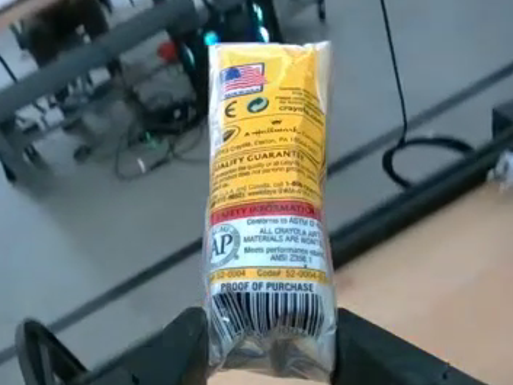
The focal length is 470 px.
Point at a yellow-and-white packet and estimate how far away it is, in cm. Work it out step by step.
Position in the image: (268, 193)
Edges: (207, 212), (323, 212)
Size in the image = 323 - 207 = 116 px
True size ≈ 2.6 cm
Distance = focal length · true size / size in the image = 470 · 2.6 / 116 = 10.5 cm
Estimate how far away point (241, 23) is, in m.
2.156
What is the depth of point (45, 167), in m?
2.640
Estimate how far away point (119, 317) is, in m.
1.569
